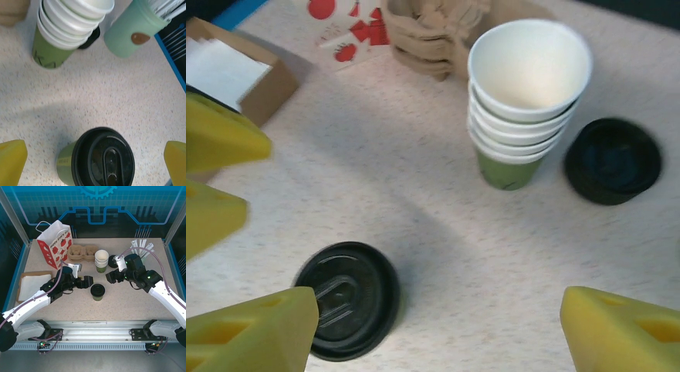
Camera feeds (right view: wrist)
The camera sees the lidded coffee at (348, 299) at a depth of 9 inches.
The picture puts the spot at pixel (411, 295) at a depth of 13 inches.
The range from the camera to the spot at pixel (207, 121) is 8 inches.
